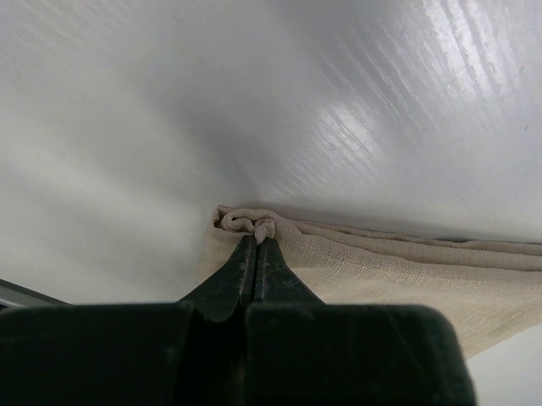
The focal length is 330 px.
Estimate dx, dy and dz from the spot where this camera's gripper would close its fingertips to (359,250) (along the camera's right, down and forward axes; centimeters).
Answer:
(4.6, 0.4, 0.4)

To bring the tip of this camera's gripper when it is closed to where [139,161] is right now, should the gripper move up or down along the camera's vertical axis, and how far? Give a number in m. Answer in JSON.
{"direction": "up", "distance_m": 0.035}

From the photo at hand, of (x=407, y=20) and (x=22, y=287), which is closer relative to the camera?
(x=407, y=20)

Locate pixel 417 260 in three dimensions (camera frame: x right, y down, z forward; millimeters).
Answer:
(68, 25, 157)

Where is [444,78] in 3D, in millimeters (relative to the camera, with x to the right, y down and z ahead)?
(52, -39, 100)

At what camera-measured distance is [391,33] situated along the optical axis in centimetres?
9.1

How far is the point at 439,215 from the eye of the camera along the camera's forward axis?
0.481ft

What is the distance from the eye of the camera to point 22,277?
22.5 centimetres

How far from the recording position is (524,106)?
0.10 meters

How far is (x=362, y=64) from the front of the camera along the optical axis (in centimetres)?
9.8

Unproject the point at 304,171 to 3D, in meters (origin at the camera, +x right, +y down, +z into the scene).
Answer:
(0.012, -0.015, 0.133)

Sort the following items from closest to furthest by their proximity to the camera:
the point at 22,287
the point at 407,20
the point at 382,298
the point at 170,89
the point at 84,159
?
the point at 407,20
the point at 170,89
the point at 84,159
the point at 382,298
the point at 22,287

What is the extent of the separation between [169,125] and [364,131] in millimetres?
70

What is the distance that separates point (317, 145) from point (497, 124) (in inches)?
2.39

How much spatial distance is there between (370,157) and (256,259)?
5.7 cm

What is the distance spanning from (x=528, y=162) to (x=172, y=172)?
13.8 cm

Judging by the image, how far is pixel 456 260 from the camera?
0.16 metres

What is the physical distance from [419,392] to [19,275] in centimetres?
27.0

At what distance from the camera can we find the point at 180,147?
12.7cm

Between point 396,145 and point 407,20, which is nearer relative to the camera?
point 407,20

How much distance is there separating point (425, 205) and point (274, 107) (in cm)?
7.9

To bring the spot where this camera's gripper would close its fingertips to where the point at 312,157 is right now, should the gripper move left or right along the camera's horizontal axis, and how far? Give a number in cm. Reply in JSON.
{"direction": "right", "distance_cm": 2.1}

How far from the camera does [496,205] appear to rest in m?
0.14

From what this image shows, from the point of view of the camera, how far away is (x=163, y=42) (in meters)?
0.10

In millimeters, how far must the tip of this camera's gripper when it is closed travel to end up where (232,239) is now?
14

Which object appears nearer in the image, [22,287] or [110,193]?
[110,193]

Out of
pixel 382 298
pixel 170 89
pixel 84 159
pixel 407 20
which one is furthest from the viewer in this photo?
pixel 382 298
